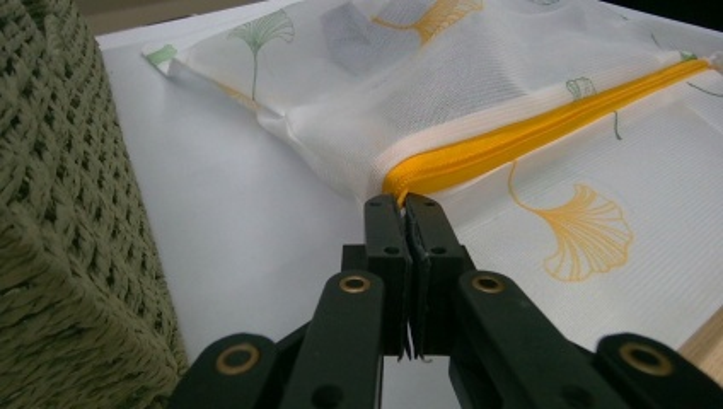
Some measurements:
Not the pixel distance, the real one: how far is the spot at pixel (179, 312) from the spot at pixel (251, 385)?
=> Roughly 12.9 cm in a straight line.
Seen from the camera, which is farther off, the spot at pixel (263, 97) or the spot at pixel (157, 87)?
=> The spot at pixel (157, 87), I'd say.
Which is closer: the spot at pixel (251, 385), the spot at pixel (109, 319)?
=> The spot at pixel (251, 385) is closer.
